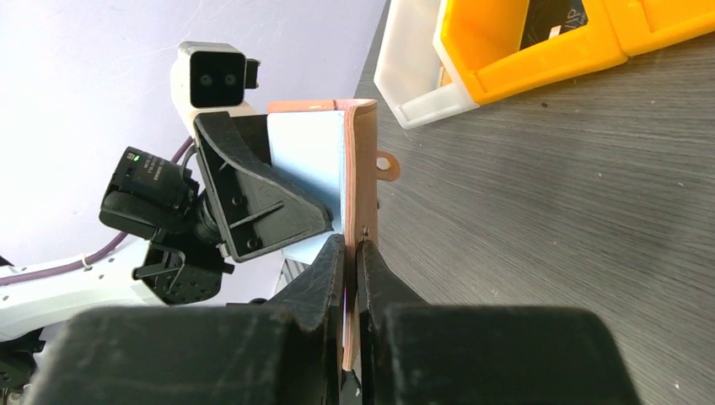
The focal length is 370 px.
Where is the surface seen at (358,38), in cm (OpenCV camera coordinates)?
(-0.2, -32.9, 72.3)

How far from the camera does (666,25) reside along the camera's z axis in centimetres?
18.3

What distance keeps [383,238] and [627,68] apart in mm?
301

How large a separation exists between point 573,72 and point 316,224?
195mm

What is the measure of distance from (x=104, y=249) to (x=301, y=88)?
0.47m

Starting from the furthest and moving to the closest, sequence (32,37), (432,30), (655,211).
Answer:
(32,37) → (432,30) → (655,211)

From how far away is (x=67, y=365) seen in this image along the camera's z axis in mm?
31

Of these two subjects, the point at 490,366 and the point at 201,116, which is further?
the point at 201,116

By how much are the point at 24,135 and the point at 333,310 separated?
759 mm

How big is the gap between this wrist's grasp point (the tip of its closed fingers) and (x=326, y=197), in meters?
0.04

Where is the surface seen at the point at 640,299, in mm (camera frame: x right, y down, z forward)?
(154, 52, 198)

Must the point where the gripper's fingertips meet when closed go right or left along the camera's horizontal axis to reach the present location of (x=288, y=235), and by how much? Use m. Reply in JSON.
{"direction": "left", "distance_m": 0.037}

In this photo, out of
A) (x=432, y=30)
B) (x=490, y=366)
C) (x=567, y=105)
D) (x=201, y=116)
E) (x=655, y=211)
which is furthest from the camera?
(x=432, y=30)

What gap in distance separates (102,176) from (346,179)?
0.69m

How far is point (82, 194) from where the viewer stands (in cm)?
64.1

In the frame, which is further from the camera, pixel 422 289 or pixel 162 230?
pixel 422 289

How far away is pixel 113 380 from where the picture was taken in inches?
1.19

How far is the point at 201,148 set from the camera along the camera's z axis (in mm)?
235

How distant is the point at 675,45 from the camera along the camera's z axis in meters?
0.21

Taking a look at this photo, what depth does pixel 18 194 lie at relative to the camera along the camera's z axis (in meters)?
0.61

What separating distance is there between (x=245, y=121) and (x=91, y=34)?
52.3 cm

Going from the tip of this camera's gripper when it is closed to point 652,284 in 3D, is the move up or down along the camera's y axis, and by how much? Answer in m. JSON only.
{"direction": "down", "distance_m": 0.027}

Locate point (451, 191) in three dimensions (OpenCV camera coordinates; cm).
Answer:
(9.2, -1.2, 36.5)

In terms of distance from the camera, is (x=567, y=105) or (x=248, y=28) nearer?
(x=567, y=105)

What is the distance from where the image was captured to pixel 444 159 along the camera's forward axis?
387mm

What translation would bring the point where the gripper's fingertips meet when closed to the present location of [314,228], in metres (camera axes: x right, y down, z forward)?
(-0.020, -0.004, 0.042)

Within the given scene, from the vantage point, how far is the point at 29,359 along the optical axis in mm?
389
